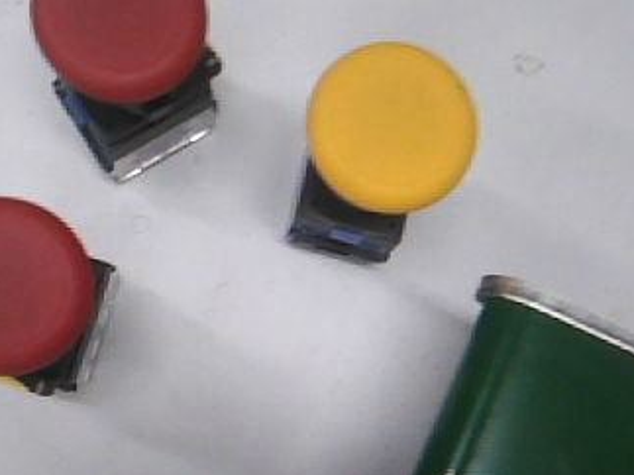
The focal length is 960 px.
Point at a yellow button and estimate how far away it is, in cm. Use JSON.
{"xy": [389, 122], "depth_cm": 21.2}
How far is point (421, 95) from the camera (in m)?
0.213
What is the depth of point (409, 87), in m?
0.213
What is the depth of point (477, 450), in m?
0.215
